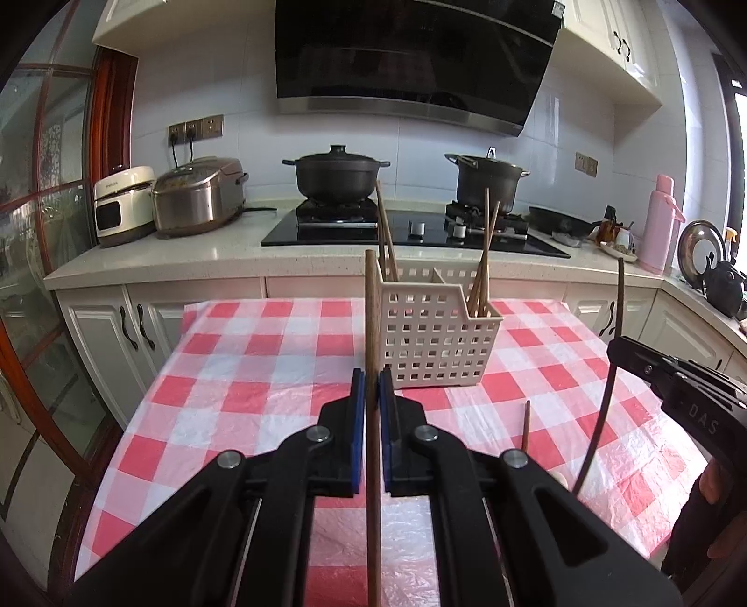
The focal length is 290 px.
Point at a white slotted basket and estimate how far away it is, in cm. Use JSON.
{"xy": [432, 342], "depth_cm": 32.5}
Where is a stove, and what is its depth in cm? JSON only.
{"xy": [312, 224], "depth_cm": 70.2}
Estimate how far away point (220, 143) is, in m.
0.868
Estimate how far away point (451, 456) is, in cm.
6.9
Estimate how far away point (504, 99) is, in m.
0.757
